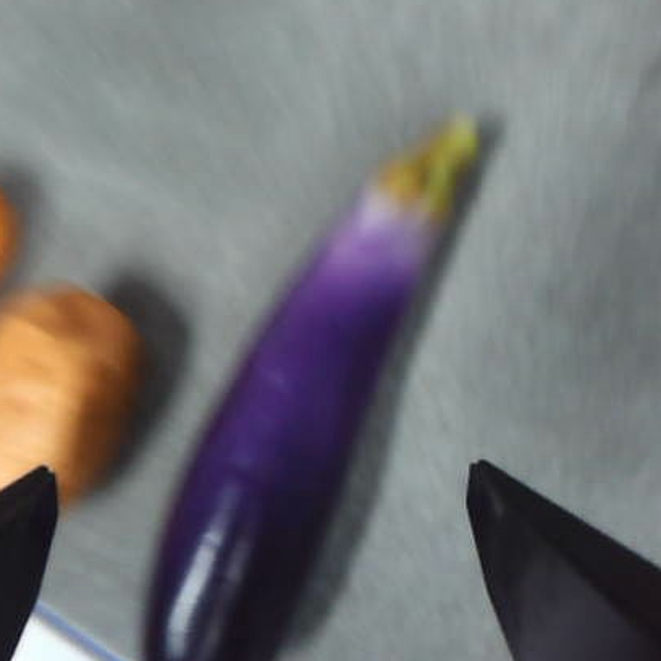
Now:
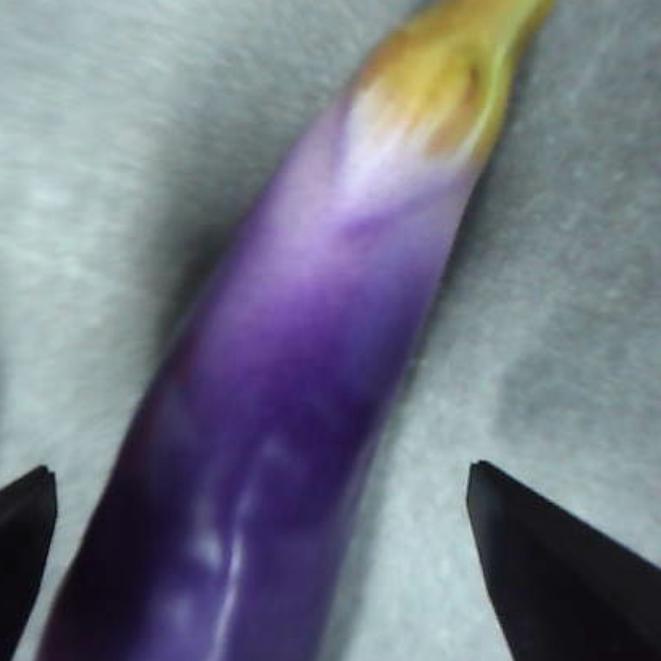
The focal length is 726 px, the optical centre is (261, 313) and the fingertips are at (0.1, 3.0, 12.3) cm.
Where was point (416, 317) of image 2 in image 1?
[403, 300]
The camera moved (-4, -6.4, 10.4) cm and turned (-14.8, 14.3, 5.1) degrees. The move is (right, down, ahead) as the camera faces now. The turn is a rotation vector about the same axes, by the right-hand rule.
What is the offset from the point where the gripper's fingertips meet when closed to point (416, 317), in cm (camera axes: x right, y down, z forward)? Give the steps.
Same point in image 1: (403, 300)
Lens distortion: small
Without the rotation = (403, 300) rotated by (14.8, -14.3, -5.1) degrees = (211, 103)
Parallax in y = 103 - 317 = -214 px
Pixels from centre = 103 - 313 = -210 px
Depth = (focal length * move down - pixels from centre * move ahead) / parallax = (726 * (-6.4) - (-210) * 10.4) / (-214) = (-4646.4 - (-2184)) / (-214) = -2462.4 / (-214) = 11.5 cm
Right of the camera = (x - centre x) * depth / focal length = (416 - 261) * 11.5 / 726 = 2.5 cm
Down from the camera = (y - centre y) * depth / focal length = (317 - 313) * 11.5 / 726 = 0.1 cm
Offset = (right, down, depth) - fingertips = (2.5, 0.1, 11.5) - (0.1, 3.0, 12.3) = (2.4, -2.9, -0.8) cm
If I closed now, would that point be between the fingertips? no
